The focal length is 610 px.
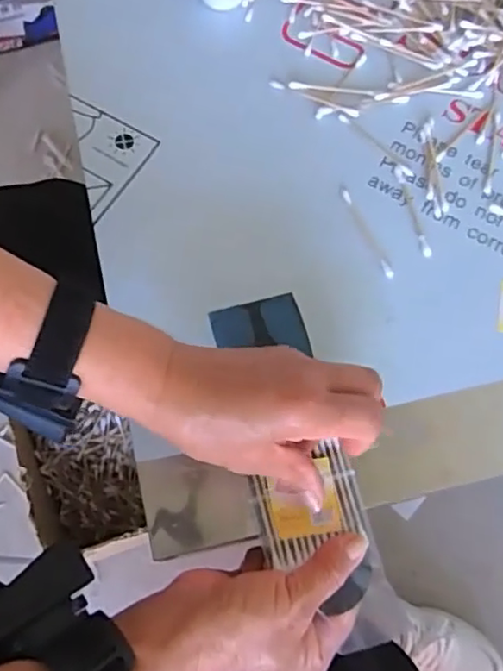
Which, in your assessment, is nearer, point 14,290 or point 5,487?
point 14,290

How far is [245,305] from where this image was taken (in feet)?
1.353

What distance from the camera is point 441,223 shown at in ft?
1.445

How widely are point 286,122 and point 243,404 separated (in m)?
0.254

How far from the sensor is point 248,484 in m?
0.367

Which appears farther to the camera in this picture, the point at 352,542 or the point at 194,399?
the point at 352,542

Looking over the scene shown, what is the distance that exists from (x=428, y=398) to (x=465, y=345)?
46mm

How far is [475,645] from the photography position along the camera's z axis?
718mm

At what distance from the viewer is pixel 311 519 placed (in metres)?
0.359

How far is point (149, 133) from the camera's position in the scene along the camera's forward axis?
17.91 inches

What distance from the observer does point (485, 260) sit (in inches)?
16.99

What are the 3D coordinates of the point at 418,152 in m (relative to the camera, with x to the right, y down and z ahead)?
(0.125, -0.137, 0.458)

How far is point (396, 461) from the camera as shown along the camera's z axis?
15.16 inches

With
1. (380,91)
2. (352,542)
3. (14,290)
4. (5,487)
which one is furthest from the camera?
(5,487)

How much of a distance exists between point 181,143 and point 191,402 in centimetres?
23.1

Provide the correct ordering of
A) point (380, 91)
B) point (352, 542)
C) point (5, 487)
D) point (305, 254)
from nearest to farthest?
1. point (352, 542)
2. point (305, 254)
3. point (380, 91)
4. point (5, 487)

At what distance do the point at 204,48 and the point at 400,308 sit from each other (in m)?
0.263

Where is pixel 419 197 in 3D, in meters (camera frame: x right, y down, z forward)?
(0.122, -0.101, 0.445)

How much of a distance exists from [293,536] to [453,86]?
0.358m

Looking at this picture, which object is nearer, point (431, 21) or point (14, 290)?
point (14, 290)

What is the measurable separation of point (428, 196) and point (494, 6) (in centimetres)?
17.4

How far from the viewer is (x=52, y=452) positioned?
2.394 ft

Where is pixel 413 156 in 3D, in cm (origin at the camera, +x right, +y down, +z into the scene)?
(12.0, -13.3, 45.7)
